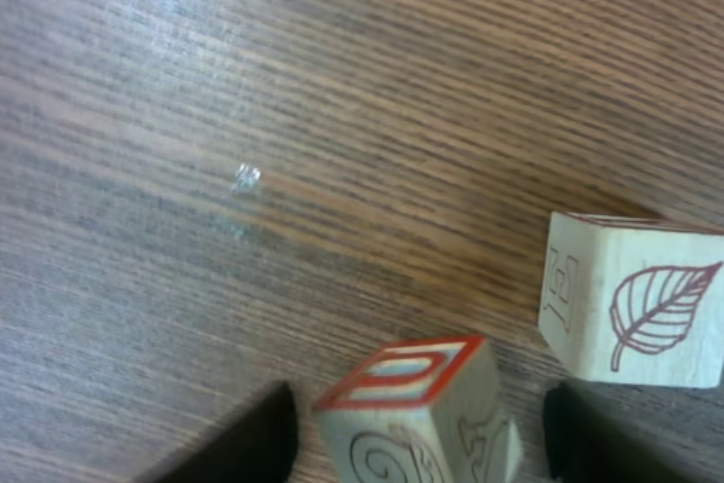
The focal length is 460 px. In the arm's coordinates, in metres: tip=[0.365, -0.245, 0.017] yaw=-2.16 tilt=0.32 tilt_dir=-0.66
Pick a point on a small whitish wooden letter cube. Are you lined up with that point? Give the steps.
Small whitish wooden letter cube: at (643, 274)
Going straight down, the gripper lands at: (423, 405)
Error right in the picture ≈ 0.040 m
Error up in the picture ≈ 0.029 m
Picture right, in the arm's axes = (cos(yaw), sin(yaw)) = (cos(-2.16), sin(-2.16)) = (-0.556, -0.831)
Picture up, in the arm's axes = (-sin(yaw), cos(yaw)) = (0.831, -0.556)
Move = error right × picture right + error up × picture up = 0.040 × (-0.556, -0.831) + 0.029 × (0.831, -0.556) = (0.002, -0.049) m
Goal = tip + move = (0.365, -0.245) + (0.002, -0.049) = (0.367, -0.294) m
Length of the move = √(0.002² + (-0.049)²) = 0.049 m
Lined up (within 0.02 m)? 0.049 ≥ 0.02, so no
